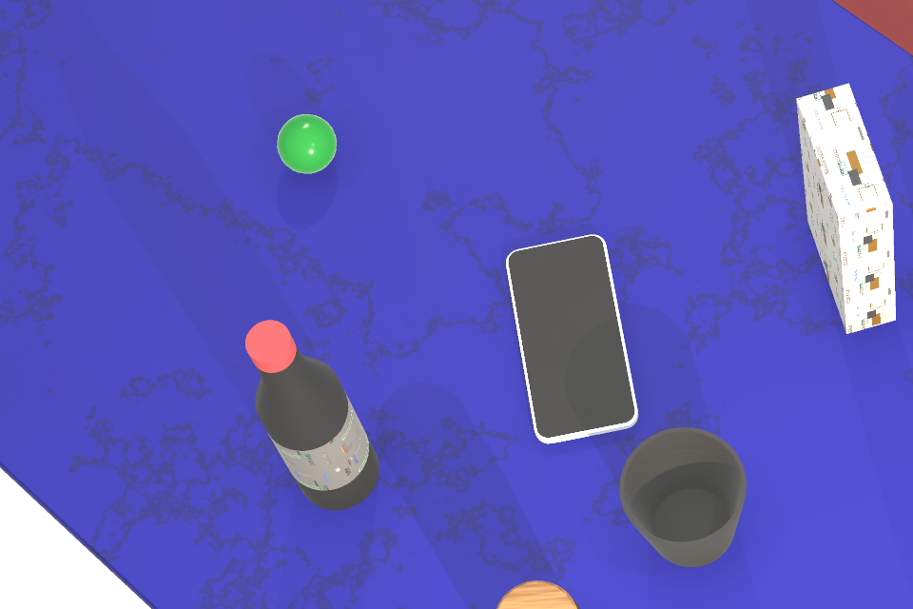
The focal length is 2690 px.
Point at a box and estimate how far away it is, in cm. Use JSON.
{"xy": [847, 207], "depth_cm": 176.6}
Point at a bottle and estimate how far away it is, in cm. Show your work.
Pixel: (311, 421)
Opposite edges: (268, 433), (345, 394)
Apparent size = √((345 - 268)² + (433 - 394)²) = 86 px
Actual size ≈ 5.8 cm
Distance = focal length × actual size / apparent size = 2690 × 5.8 / 86 = 181.4 cm
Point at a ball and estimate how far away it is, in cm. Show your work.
Pixel: (306, 144)
Opposite edges: (286, 122), (327, 164)
Apparent size = √((327 - 286)² + (164 - 122)²) = 59 px
Actual size ≈ 4.4 cm
Distance = focal length × actual size / apparent size = 2690 × 4.4 / 59 = 200.6 cm
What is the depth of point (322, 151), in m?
2.024
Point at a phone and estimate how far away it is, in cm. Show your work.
Pixel: (571, 339)
Opposite edges: (520, 348), (622, 329)
Apparent size = √((622 - 520)² + (348 - 329)²) = 104 px
Actual size ≈ 7.5 cm
Distance = focal length × actual size / apparent size = 2690 × 7.5 / 104 = 194.0 cm
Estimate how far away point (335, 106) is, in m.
2.078
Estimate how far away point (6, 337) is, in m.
2.038
